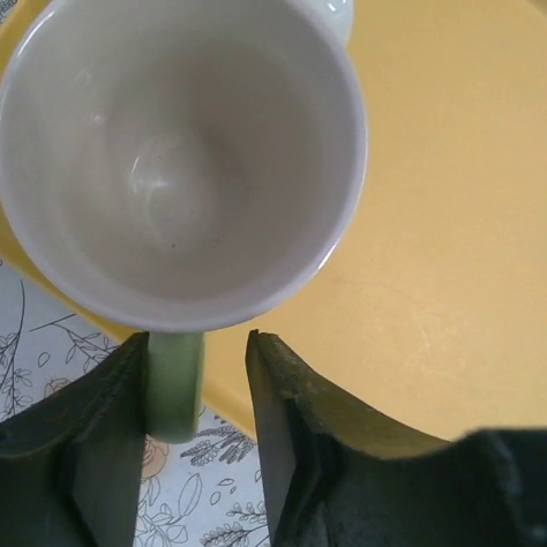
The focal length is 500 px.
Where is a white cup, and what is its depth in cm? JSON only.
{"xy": [181, 124], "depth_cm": 13.1}
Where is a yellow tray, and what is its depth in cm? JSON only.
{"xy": [494, 308], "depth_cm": 21.1}
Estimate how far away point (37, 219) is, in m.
0.100
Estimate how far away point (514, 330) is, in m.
0.211
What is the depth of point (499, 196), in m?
0.207
